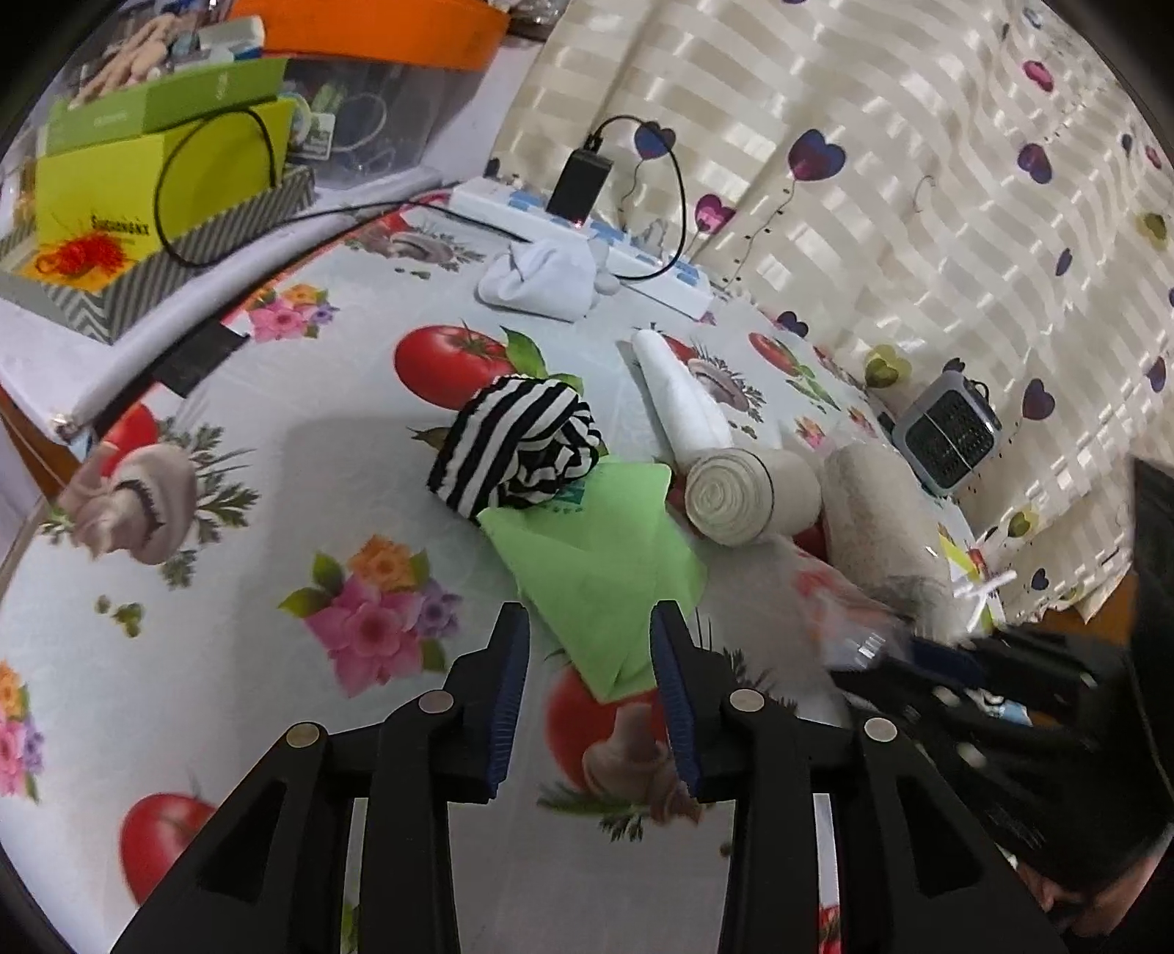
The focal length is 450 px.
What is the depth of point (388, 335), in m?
0.21
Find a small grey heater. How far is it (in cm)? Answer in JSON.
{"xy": [952, 428], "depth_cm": 39.7}
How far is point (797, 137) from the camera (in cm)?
31.4
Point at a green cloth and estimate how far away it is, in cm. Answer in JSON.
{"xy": [596, 555], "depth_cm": 16.8}
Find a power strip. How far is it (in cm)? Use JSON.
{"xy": [495, 203], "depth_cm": 32.4}
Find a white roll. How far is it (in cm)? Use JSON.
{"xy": [739, 494], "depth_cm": 18.2}
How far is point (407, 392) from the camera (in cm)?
19.4
